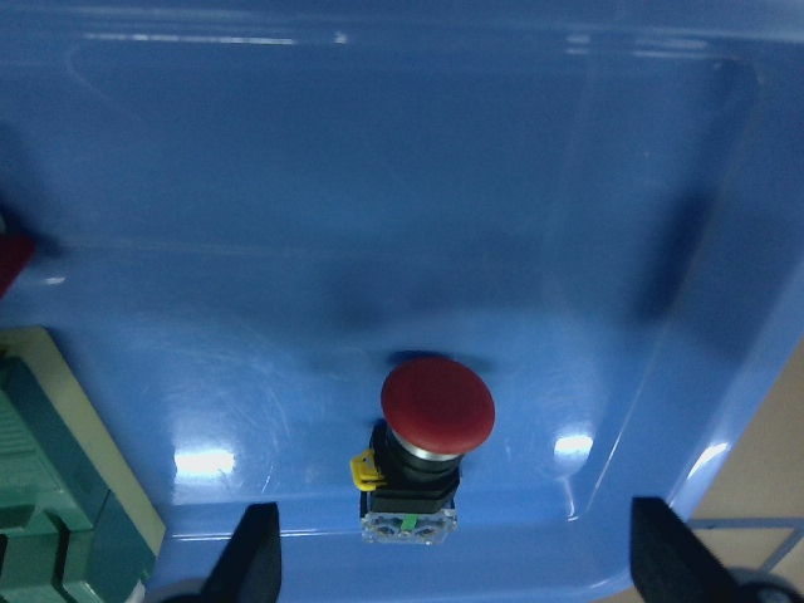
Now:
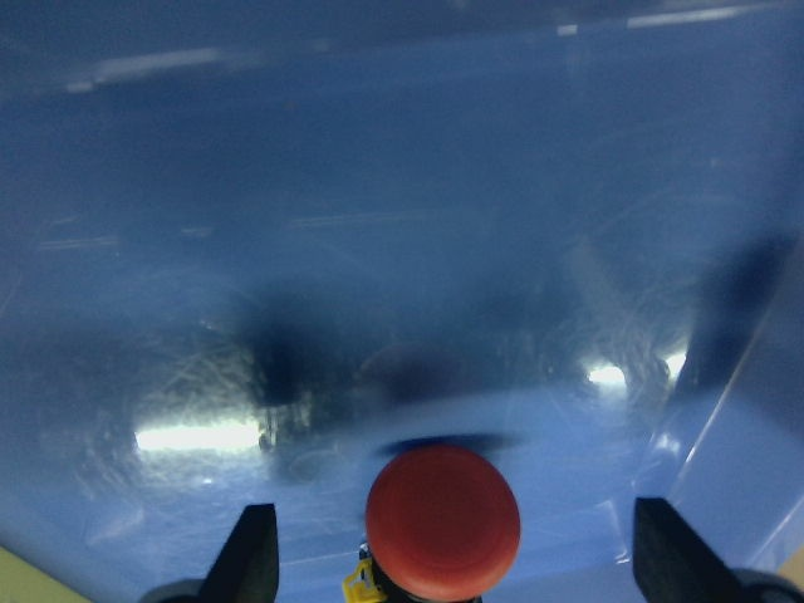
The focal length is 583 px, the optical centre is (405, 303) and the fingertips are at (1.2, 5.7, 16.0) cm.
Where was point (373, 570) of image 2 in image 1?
[375, 456]
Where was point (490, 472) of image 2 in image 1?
[477, 379]
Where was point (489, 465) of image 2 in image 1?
[477, 376]
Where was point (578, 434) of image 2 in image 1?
[544, 370]
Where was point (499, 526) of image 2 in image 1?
[480, 411]
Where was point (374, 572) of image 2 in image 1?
[376, 457]
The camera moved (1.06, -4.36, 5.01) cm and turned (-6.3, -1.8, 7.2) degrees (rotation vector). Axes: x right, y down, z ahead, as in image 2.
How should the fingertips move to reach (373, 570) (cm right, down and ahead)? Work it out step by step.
In image 1: (375, 456)
Lens distortion: small
Without the rotation = (375, 456) rotated by (6.3, 1.8, -7.2) degrees = (409, 391)
Parallax in y = 391 - 570 = -179 px
Pixels from centre = 391 - 303 = 88 px
Depth = (focal length * move down - pixels from centre * move ahead) / parallax = (583 * (-4.36) - 88 * 5.01) / (-179) = (-2541.88 - 440.88) / (-179) = -2982.76 / (-179) = 16.7 cm
Right of the camera = (x - centre x) * depth / focal length = (373 - 405) * 16.7 / 583 = -0.9 cm
Down from the camera = (y - centre y) * depth / focal length = (570 - 303) * 16.7 / 583 = 7.6 cm
From the fingertips = (right, down, depth) - fingertips = (-0.9, 7.6, 16.7) - (1.2, 5.7, 16.0) = (-2.1, 1.9, 0.7) cm
Would the fingertips close on that exact spot? no
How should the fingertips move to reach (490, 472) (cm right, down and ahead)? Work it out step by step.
In image 1: (477, 379)
Lens distortion: small
Without the rotation = (477, 379) rotated by (6.3, 1.8, -7.2) degrees = (500, 304)
Parallax in y = 304 - 472 = -168 px
Pixels from centre = 304 - 303 = 1 px
Depth = (focal length * move down - pixels from centre * move ahead) / parallax = (583 * (-4.36) - 1 * 5.01) / (-168) = (-2541.88 - 5.01) / (-168) = -2546.89 / (-168) = 15.2 cm
Right of the camera = (x - centre x) * depth / focal length = (490 - 405) * 15.2 / 583 = 2.2 cm
Down from the camera = (y - centre y) * depth / focal length = (472 - 303) * 15.2 / 583 = 4.4 cm
From the fingertips = (right, down, depth) - fingertips = (2.2, 4.4, 15.2) - (1.2, 5.7, 16.0) = (1.0, -1.3, -0.8) cm
Would the fingertips close on that exact spot? maybe
